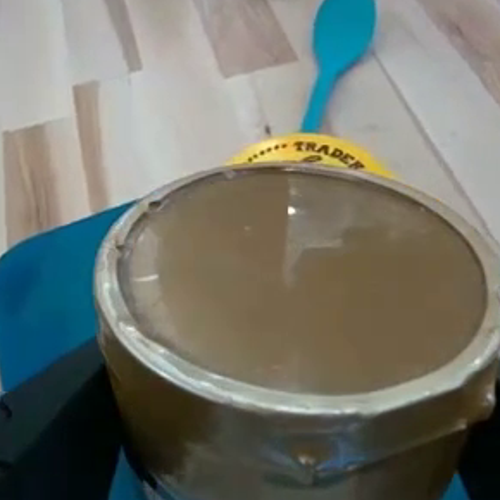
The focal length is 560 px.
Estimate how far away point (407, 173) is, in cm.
27.6
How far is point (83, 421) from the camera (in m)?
0.078
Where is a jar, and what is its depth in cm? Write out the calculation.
Pixel: (297, 338)
Edge pixels: (107, 363), (497, 363)
Size in pixels = 497 − 107 = 390 px
Real size ≈ 5.1 cm
Distance = focal length × real size ÷ size in pixels = 560 × 5.1 ÷ 390 = 7.3 cm
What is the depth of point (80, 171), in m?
0.298
